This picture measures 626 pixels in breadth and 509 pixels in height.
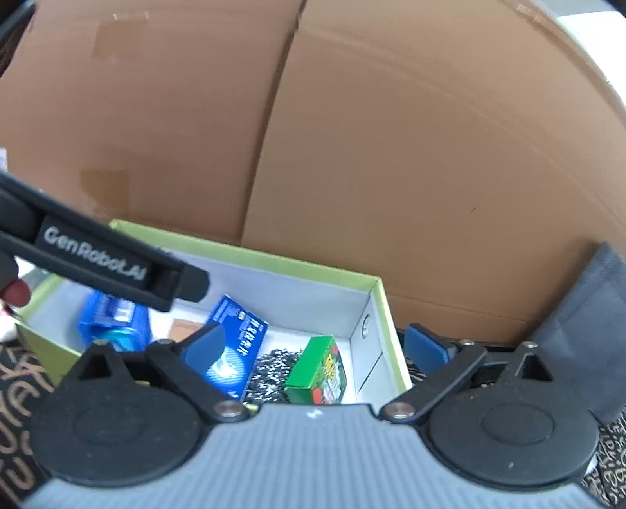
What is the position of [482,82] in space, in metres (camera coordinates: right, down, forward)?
(0.135, -0.144, 0.175)

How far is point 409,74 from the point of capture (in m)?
0.179

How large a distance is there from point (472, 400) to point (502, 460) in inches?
0.79

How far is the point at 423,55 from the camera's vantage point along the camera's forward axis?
0.168 m

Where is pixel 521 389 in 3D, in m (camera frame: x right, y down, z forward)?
(0.052, 0.033, 0.055)

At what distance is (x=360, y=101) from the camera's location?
0.195 metres

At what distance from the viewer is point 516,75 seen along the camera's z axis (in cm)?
16.4

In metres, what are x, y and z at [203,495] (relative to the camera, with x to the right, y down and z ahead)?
(-0.019, 0.039, 0.034)

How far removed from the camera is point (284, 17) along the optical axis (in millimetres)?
159

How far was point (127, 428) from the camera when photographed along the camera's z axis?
0.044 m

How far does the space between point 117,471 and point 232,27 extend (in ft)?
0.825

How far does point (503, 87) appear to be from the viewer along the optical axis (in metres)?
0.174

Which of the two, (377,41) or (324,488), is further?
(377,41)

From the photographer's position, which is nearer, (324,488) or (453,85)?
(324,488)

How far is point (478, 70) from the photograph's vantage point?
0.169 metres

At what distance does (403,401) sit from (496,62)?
0.825 ft

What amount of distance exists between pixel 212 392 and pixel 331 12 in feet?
0.756

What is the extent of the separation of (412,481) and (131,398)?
63 millimetres

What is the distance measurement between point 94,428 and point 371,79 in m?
0.240

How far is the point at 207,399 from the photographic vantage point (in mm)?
61

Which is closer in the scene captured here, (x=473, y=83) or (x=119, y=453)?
(x=119, y=453)
